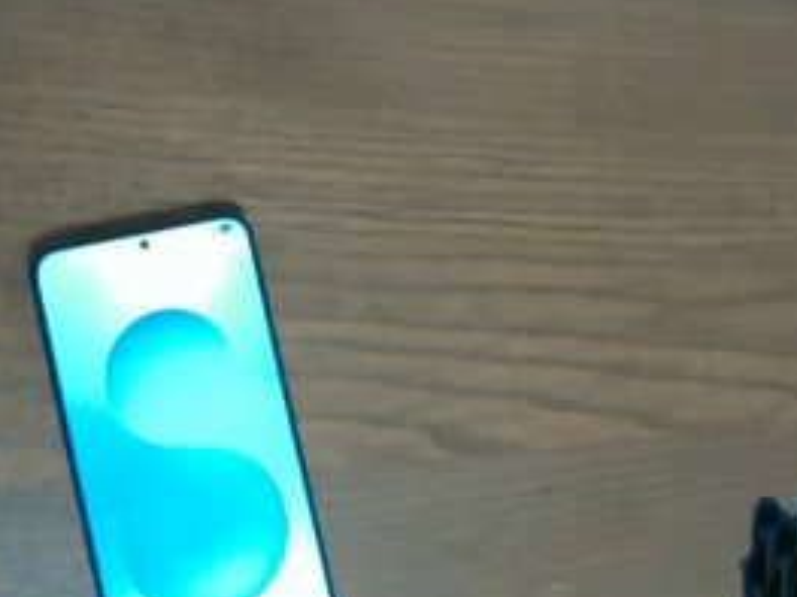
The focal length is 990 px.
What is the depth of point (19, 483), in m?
0.312
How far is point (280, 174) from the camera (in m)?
0.360
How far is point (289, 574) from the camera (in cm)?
32.9
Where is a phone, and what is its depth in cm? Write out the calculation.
Position in the image: (153, 307)
Edges: (75, 486), (294, 436)
Size in the image = sqrt((294 - 75)^2 + (486 - 436)^2) = 225 px
Physical size ≈ 7.2 cm
Depth = focal length * physical size / size in the image = 990 * 7.2 / 225 = 31.7 cm
